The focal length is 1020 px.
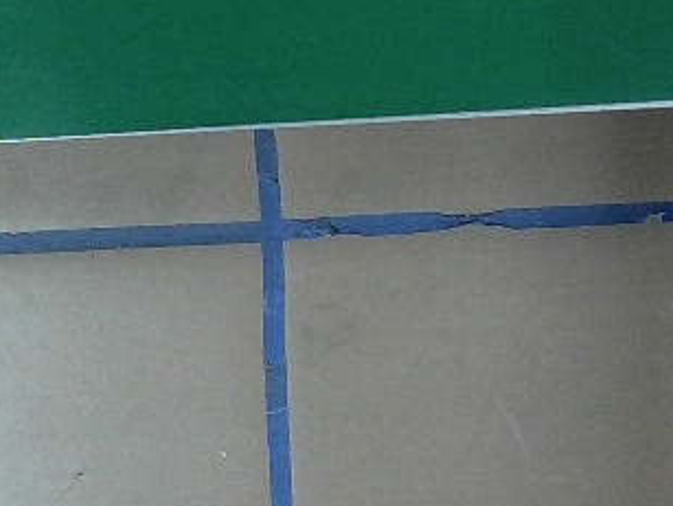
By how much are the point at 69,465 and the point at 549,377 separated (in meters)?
0.23

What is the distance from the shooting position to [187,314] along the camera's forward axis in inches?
18.73

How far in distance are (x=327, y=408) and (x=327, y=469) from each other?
3.0 cm

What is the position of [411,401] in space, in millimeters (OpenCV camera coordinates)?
(35, 70, 490)

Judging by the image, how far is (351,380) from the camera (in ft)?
1.60

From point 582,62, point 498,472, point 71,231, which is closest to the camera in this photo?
point 582,62

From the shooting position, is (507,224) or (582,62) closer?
(582,62)

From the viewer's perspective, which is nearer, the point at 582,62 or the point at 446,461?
the point at 582,62

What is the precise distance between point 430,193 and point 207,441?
0.515 feet

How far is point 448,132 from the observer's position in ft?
1.56

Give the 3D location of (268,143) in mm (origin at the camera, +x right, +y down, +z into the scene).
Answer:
(-31, -51, 468)

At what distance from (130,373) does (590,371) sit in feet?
0.71

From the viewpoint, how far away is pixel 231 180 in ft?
1.54

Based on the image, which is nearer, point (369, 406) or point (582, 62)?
point (582, 62)

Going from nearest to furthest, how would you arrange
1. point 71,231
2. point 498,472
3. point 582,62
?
point 582,62 < point 71,231 < point 498,472

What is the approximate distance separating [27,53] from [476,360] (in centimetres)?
24.9

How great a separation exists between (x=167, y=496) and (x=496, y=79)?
0.25 meters

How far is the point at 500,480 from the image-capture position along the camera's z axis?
499 millimetres

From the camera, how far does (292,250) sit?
0.48 meters

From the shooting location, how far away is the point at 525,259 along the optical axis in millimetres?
486

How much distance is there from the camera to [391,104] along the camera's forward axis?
1.301 ft

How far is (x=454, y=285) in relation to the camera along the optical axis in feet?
1.59

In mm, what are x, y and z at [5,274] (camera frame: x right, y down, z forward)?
(-154, 10, 466)
